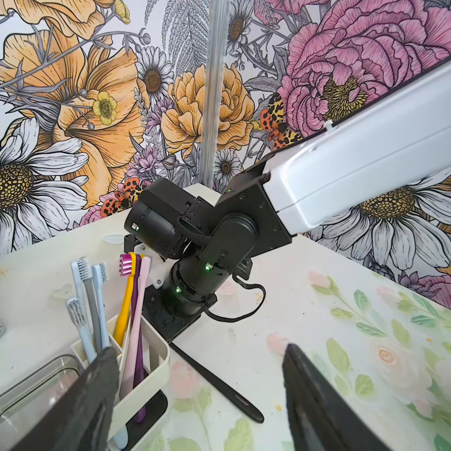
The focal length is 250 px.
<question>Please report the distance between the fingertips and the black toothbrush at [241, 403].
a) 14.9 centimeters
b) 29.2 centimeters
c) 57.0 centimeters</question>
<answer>b</answer>
